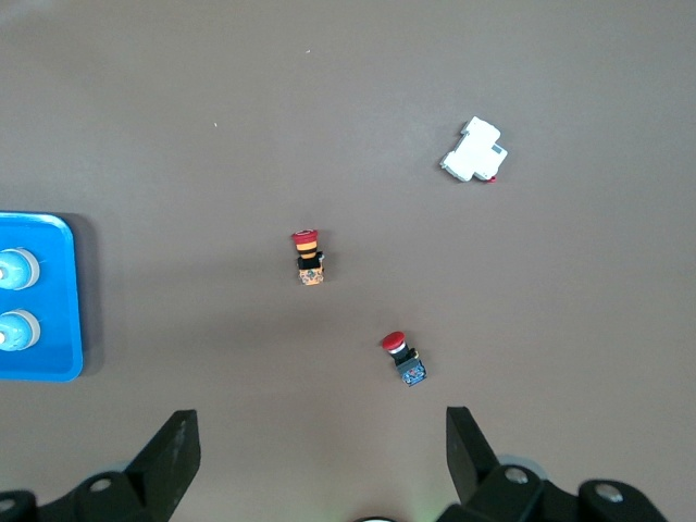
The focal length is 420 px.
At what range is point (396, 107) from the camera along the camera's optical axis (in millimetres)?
594

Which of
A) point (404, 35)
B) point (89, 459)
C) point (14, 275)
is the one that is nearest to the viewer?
point (404, 35)

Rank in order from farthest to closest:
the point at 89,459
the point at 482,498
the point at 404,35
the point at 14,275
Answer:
1. the point at 89,459
2. the point at 14,275
3. the point at 404,35
4. the point at 482,498

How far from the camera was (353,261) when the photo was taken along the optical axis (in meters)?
0.636

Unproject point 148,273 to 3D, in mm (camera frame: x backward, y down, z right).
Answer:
(-652, 17, -314)

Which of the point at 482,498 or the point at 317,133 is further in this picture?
the point at 317,133

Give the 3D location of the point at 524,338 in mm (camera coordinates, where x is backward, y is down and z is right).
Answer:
(-647, 117, 269)

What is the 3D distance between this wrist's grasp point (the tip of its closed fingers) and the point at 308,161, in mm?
496

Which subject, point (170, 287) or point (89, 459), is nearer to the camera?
point (170, 287)

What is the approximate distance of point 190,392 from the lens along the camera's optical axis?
2.245ft

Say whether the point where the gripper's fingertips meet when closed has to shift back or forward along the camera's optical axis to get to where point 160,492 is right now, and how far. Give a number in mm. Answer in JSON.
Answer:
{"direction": "back", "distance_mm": 45}

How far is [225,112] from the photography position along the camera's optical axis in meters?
0.605

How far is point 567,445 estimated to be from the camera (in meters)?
0.677

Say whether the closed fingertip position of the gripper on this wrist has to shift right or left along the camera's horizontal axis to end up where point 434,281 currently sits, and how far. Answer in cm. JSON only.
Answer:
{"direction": "right", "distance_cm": 13.8}

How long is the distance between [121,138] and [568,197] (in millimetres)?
660

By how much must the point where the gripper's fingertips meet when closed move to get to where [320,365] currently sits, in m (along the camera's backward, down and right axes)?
(-0.504, 0.104, -0.037)

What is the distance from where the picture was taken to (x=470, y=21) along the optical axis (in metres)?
0.570

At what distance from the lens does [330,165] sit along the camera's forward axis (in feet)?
2.009

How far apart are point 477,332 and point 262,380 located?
0.349 meters

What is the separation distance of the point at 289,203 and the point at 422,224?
0.651ft

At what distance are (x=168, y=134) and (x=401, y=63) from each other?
0.352 m

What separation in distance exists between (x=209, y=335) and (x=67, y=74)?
435mm

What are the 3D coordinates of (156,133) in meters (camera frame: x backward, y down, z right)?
(-0.613, -0.190, -0.285)

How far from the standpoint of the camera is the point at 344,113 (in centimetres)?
59.8

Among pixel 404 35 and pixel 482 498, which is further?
pixel 404 35

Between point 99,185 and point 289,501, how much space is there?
0.599m

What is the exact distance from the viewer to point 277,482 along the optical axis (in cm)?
70.8
